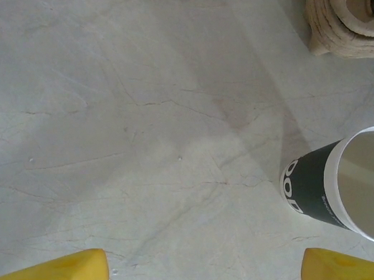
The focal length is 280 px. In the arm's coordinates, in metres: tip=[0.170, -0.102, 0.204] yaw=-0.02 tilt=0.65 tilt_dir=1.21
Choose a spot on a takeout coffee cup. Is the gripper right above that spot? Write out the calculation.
Takeout coffee cup: at (314, 189)
Where the gripper would land: (155, 223)
Gap right in the image ≈ 0.122 m
Gap up in the image ≈ 0.029 m
Image right, in the arm's axes = (cos(yaw), sin(yaw)) = (cos(-0.02), sin(-0.02)) = (1.000, -0.020)
Image up, in the arm's axes = (-sin(yaw), cos(yaw)) = (0.020, 1.000)
Move = gap right × image right + gap up × image up = 0.122 × (1.000, -0.020) + 0.029 × (0.020, 1.000) = (0.123, 0.027) m
Target = tip + move = (0.170, -0.102) + (0.123, 0.027) = (0.293, -0.075) m
Length of the move = √(0.123² + 0.027²) = 0.126 m
Lined up (within 0.02 m)? 0.126 ≥ 0.02, so no
